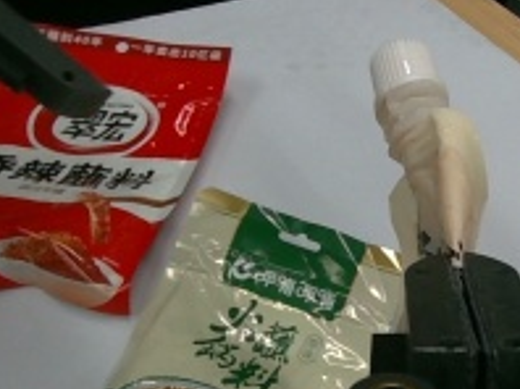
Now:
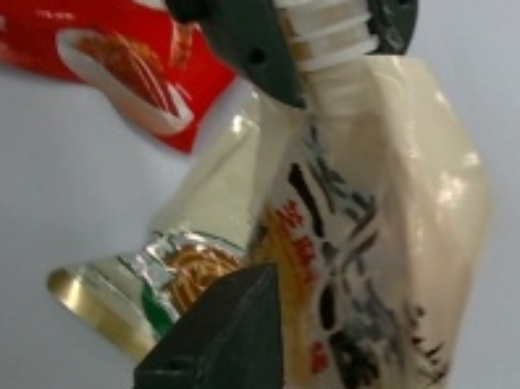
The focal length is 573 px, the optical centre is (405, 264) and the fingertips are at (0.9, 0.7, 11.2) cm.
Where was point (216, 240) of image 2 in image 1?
[167, 379]
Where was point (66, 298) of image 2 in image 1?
out of view
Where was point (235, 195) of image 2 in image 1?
[177, 335]
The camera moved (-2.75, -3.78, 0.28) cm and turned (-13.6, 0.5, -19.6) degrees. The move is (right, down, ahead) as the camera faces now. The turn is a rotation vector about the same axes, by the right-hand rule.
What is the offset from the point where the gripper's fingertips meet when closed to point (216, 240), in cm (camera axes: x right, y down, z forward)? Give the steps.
Same point in image 1: (167, 379)
Lens distortion: small
With the camera's turn undone = (167, 379) rotated by (13.6, -0.5, 19.6) degrees = (160, 157)
Shift in y = 157 - 240 = -83 px
Pixels from centre = 157 - 264 = -107 px
Depth = (focal length · move down - pixels from centre · move ahead) / shift = (573 · (-3.78) - (-107) · 0.28) / (-83) = (-2165.94 - (-29.96)) / (-83) = -2135.98 / (-83) = 25.7 cm
Right of the camera = (x - centre x) · depth / focal length = (216 - 405) · 25.7 / 573 = -8.5 cm
Down from the camera = (y - centre y) · depth / focal length = (240 - 264) · 25.7 / 573 = -1.1 cm
From the fingertips = (right, down, depth) - fingertips = (-8.5, -1.1, 25.7) - (0.9, 0.7, 11.2) = (-9.4, -1.8, 14.5) cm
Is that point where the fingertips would close? no
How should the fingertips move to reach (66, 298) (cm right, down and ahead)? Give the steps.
Same point in image 1: out of view, so can't triangulate
Depth ≈ 23.9 cm
Right of the camera ≈ -14.3 cm
Down from the camera ≈ 1.4 cm
From the fingertips = (right, down, depth) - fingertips = (-14.3, 1.4, 23.9) - (0.9, 0.7, 11.2) = (-15.2, 0.7, 12.7) cm
Is that point where the fingertips would close? no
